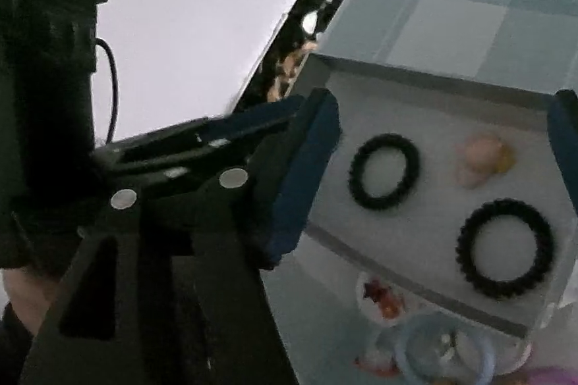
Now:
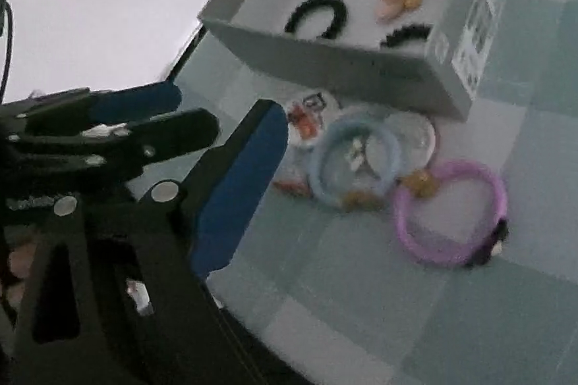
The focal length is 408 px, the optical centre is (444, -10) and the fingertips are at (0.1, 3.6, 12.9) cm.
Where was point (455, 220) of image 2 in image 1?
out of view
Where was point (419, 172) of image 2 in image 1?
[515, 374]
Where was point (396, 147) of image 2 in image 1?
[489, 349]
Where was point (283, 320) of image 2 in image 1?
out of view
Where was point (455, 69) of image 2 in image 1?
[563, 306]
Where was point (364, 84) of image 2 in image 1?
[450, 292]
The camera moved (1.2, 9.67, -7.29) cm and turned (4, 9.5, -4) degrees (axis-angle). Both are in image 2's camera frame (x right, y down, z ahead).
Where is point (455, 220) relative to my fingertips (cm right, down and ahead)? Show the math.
In image 1: out of view, so can't triangulate
Depth by eye: about 16.6 cm
Right of the camera: about 0.5 cm
Down from the camera: about 10.6 cm
From the fingertips = (right, down, depth) - fingertips = (0.5, 10.6, 16.6) - (0.1, 3.6, 12.9) = (0.4, 7.0, 3.7) cm
If I closed now, would that point be between the fingertips? no
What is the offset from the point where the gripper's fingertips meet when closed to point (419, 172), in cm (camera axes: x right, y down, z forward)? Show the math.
In image 1: (515, 374)
Lens distortion: too large to triangulate
Depth by eye: about 17.5 cm
Right of the camera: about -1.2 cm
Down from the camera: about 8.4 cm
From the fingertips = (right, down, depth) - fingertips = (-1.2, 8.4, 17.5) - (0.1, 3.6, 12.9) = (-1.3, 4.8, 4.6) cm
If I closed now, would that point be between the fingertips? no
